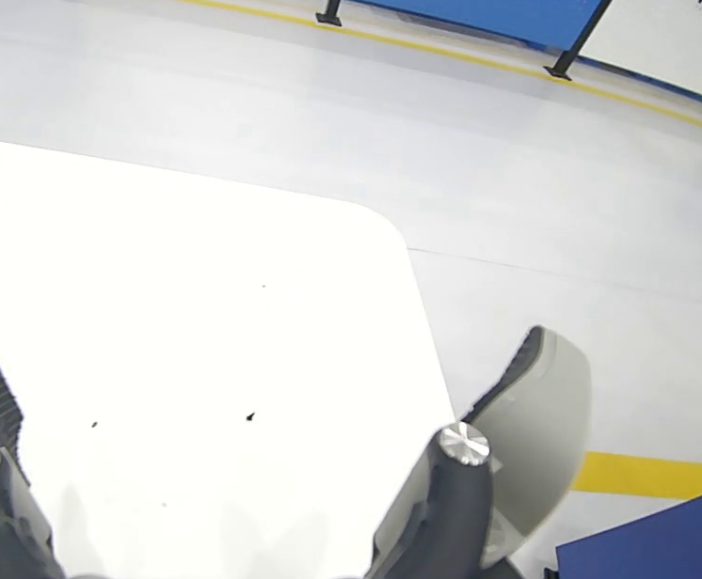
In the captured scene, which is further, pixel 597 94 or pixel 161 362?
pixel 597 94

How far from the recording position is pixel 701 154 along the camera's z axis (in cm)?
302.9

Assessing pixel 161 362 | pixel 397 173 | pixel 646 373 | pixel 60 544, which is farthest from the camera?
pixel 397 173

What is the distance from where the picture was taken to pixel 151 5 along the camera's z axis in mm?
2125

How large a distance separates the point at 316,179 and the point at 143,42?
1083 millimetres

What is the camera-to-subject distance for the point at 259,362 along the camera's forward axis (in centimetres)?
29.6

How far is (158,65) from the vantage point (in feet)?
5.82

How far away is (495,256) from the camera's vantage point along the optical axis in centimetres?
164.7

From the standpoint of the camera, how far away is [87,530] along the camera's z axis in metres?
0.19

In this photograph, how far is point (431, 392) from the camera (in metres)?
0.33

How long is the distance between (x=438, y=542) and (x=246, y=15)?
2.78 m

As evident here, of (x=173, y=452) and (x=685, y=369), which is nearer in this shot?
(x=173, y=452)

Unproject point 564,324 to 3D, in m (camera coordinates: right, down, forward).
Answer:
(0.623, 0.107, 1.528)

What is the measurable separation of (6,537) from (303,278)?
12.30 inches

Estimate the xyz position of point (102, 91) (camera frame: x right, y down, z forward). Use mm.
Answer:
(-915, -748, 1532)

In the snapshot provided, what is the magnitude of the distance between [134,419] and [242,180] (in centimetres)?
132.1

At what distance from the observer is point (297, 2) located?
260.6 centimetres

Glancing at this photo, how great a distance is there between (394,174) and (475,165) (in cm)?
41.9

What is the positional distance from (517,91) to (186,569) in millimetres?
2974

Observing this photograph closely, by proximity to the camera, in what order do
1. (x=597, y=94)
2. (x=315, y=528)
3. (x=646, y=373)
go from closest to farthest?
(x=315, y=528) < (x=646, y=373) < (x=597, y=94)

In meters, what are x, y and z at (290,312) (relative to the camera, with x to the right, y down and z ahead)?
(-0.048, 0.016, 0.336)

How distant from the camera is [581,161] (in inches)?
94.00

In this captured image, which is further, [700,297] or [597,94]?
[597,94]
